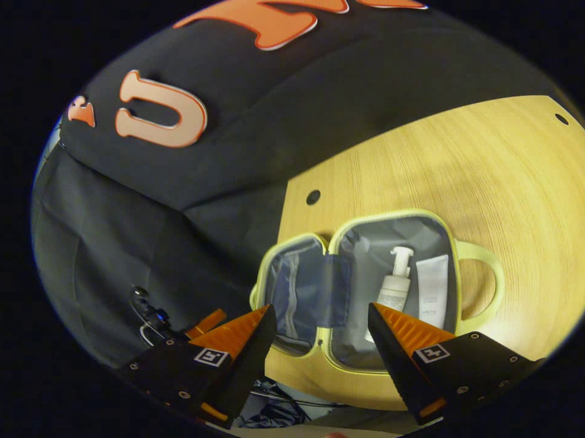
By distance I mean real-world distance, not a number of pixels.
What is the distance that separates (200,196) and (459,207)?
677mm

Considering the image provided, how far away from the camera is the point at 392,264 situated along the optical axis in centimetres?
31.2

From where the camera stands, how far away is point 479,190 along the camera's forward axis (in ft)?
0.76

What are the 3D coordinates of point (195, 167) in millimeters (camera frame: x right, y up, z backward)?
(-274, 162, -481)

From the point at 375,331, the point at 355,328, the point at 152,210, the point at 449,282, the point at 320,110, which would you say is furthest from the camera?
the point at 152,210

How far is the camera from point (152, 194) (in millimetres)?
508

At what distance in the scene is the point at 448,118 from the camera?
1.028ft

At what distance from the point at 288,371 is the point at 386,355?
0.49m

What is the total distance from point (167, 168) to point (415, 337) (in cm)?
61.4

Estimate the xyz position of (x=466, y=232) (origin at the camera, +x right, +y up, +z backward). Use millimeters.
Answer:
(296, -23, -236)

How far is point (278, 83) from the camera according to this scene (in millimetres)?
290

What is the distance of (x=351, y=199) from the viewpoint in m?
0.47

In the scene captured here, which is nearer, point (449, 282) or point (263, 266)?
point (449, 282)

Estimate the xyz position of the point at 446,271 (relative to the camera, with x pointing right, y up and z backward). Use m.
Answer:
(0.213, -0.083, -0.201)

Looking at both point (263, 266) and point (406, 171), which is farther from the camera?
point (263, 266)

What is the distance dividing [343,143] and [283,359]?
689mm

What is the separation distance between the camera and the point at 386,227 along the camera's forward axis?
0.32 meters

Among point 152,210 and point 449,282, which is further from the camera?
point 152,210

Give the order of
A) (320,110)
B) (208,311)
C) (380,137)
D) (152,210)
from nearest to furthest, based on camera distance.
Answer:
(320,110)
(380,137)
(152,210)
(208,311)

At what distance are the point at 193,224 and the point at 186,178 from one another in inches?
9.91

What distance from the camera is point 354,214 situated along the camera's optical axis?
45.1 centimetres

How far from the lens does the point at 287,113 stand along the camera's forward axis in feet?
1.21

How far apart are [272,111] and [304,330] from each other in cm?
53.3
